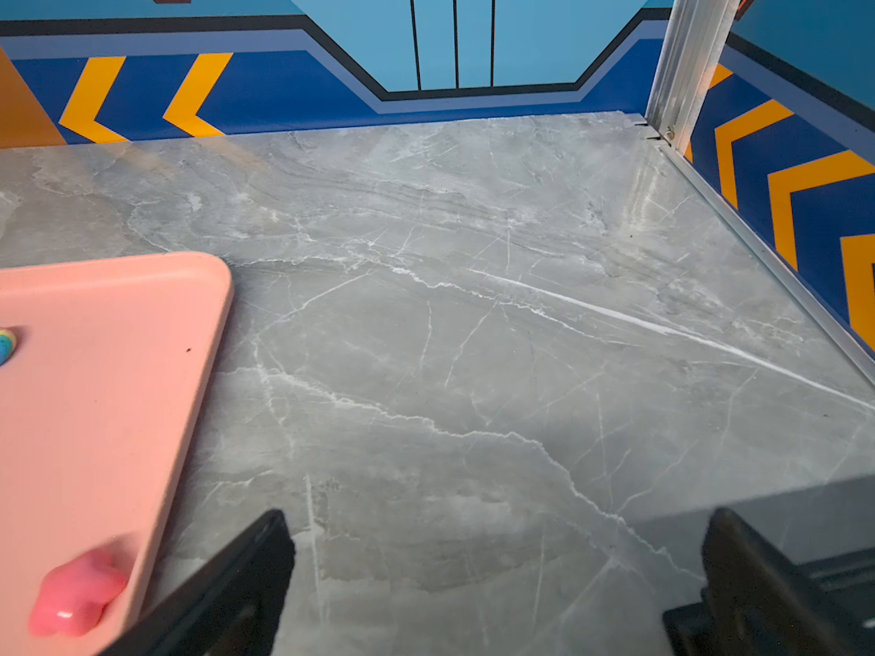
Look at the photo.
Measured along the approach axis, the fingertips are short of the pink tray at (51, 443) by seven centimetres.
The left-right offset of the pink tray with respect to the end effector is nineteen centimetres to the left.
